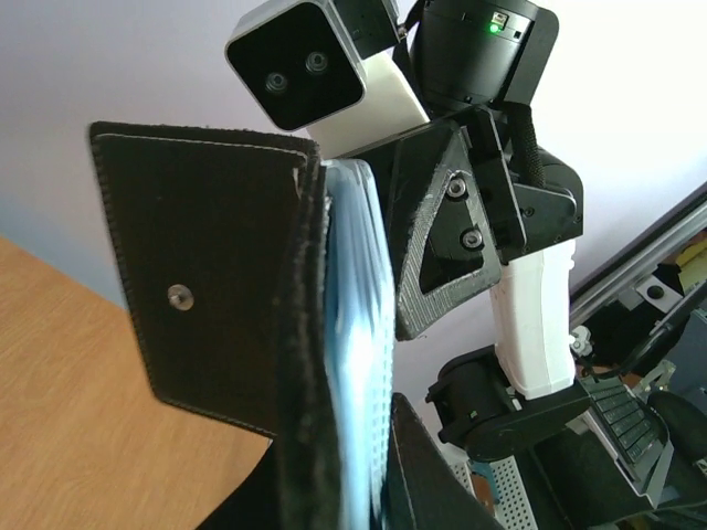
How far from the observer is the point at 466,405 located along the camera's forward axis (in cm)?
42.0

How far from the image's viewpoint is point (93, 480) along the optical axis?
50.9 cm

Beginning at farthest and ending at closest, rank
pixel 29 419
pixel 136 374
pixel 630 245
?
pixel 630 245
pixel 136 374
pixel 29 419

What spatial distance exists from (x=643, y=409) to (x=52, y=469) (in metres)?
0.998

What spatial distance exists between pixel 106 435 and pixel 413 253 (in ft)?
1.936

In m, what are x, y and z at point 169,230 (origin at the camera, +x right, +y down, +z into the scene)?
(-0.043, -0.007, 0.102)

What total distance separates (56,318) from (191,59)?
0.419 metres

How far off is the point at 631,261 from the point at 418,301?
2.343ft

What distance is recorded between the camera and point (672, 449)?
834 millimetres

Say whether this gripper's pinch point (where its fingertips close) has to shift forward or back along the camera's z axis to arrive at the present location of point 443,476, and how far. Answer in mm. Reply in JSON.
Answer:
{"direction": "back", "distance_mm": 37}

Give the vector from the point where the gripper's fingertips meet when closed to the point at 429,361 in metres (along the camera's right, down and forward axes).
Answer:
(0.150, 0.156, 0.728)

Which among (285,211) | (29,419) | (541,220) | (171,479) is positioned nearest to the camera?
(285,211)

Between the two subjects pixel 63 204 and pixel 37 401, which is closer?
pixel 37 401

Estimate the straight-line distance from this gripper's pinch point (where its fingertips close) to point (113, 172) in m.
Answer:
0.079

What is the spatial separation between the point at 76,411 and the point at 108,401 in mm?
42

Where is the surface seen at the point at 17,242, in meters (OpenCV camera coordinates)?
(-0.551, -0.032, 0.709)

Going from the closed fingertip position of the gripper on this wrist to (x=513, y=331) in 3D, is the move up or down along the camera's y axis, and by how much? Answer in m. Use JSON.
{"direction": "down", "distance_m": 0.023}

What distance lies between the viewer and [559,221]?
0.252 metres

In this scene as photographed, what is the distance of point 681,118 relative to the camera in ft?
1.965

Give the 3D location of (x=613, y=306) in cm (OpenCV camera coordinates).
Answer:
(44.6, 7.6, 72.6)

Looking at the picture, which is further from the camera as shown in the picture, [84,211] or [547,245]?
[84,211]

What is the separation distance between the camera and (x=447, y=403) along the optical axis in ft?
1.452

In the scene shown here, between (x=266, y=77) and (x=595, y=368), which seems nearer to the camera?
(x=266, y=77)

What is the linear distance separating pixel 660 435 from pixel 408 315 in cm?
96.7

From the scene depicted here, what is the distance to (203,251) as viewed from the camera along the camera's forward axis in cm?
10.1

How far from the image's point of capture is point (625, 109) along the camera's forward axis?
59.1 cm

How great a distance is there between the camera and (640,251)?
68.8 centimetres
